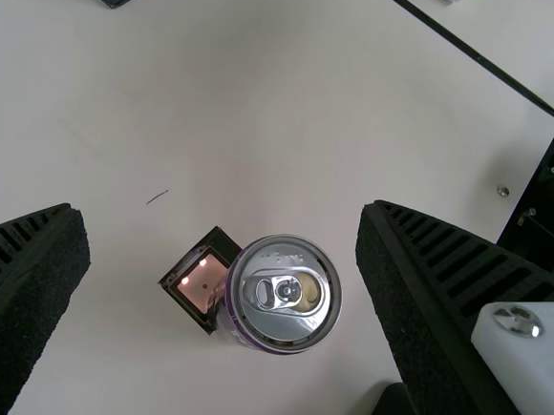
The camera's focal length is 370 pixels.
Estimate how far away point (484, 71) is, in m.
0.472
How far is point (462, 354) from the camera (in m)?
0.065
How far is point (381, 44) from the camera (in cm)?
45.6
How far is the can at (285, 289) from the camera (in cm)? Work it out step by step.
Physical span: about 5.7 cm
Edge pixels: (248, 346), (315, 245)
Span in the image = sqrt((315 - 248)^2 + (346 - 245)^2) = 121 px
Depth = focal length * physical span / span in the image = 370 * 5.7 / 121 = 17.4 cm
